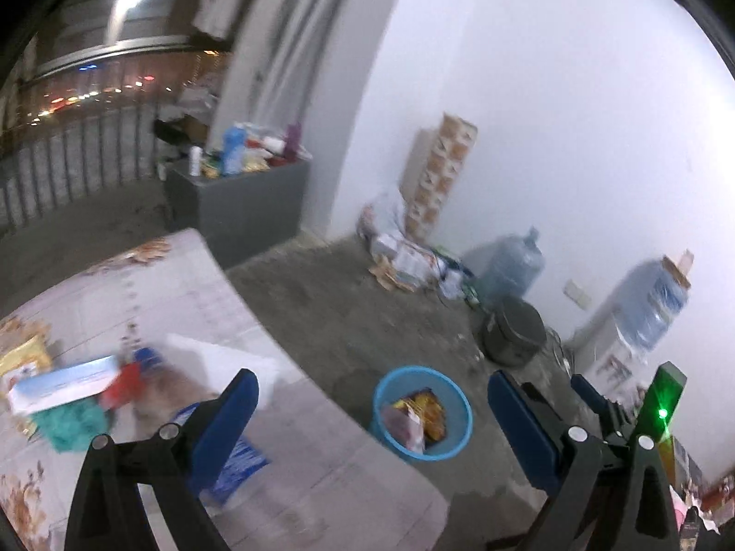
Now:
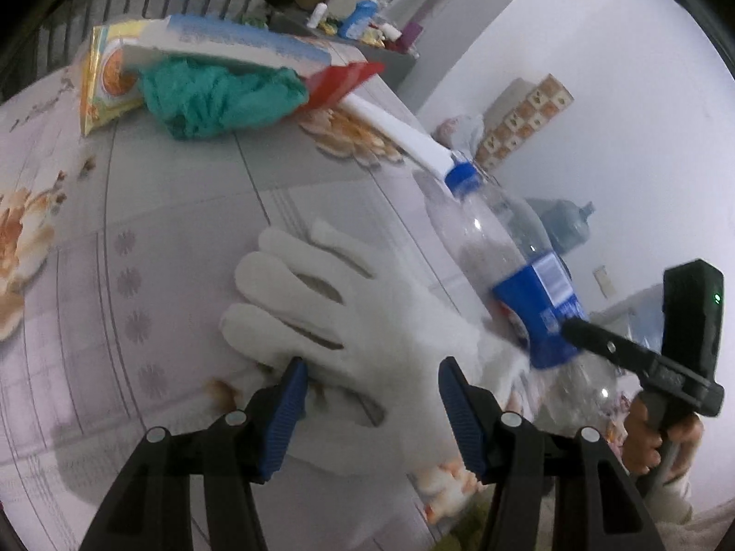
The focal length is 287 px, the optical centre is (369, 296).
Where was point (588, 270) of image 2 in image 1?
[558, 291]
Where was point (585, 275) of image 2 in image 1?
[556, 297]
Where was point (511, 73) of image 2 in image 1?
[410, 127]
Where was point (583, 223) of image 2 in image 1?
[533, 253]
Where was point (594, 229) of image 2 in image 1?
[547, 251]
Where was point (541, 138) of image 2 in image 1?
[461, 184]
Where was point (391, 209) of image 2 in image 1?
hidden
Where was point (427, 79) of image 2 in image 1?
[328, 176]
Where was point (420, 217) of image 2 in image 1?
hidden
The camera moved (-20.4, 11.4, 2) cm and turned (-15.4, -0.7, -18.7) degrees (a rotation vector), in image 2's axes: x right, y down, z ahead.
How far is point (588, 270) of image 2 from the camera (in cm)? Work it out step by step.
Same point in image 1: (558, 291)
Lens distortion: too large to triangulate
Estimated depth ≈ 127.0 cm
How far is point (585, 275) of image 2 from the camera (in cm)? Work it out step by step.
Same point in image 1: (556, 297)
Lens distortion: too large to triangulate
Estimated depth ≈ 129.9 cm
